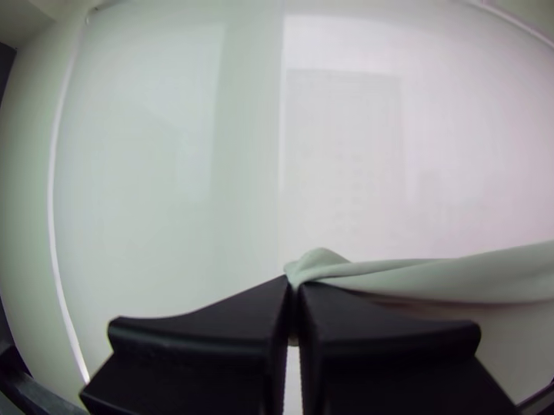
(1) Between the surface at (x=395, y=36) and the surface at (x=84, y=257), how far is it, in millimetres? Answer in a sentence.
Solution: Between the surface at (x=84, y=257) and the surface at (x=395, y=36), the distance is 900 mm.
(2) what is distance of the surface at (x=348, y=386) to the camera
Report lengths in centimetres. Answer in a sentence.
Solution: Along the camera's viewing axis, the surface at (x=348, y=386) is 3.6 cm out.
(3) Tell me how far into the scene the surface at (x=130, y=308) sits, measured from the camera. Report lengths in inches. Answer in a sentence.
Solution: In camera coordinates, the surface at (x=130, y=308) has a depth of 20.6 in.
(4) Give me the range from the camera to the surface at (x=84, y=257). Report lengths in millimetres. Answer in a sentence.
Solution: The surface at (x=84, y=257) is at a depth of 541 mm.
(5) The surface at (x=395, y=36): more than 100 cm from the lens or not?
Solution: nope
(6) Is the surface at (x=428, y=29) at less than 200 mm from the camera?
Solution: nope
